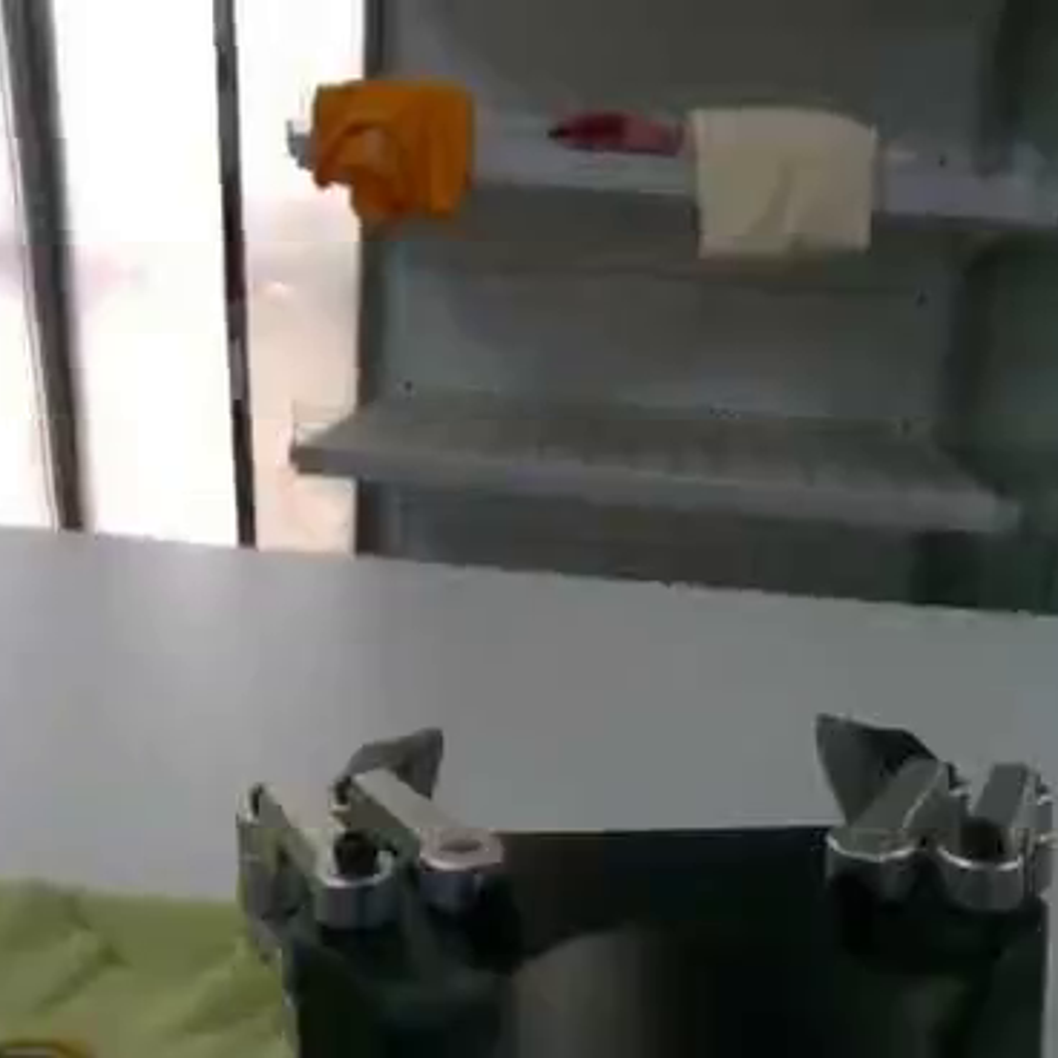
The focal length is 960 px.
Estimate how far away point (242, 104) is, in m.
1.627
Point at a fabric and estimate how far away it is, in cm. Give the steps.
Position in the image: (786, 162)
Edges: (697, 184), (872, 184)
Span in pixels = 872 - 697 = 175 px
Actual span ~ 19.5 cm
Distance from the camera = focal length * actual span / span in pixels = 960 * 19.5 / 175 = 107.0 cm
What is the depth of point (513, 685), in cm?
48.8
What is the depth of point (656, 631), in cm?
56.6
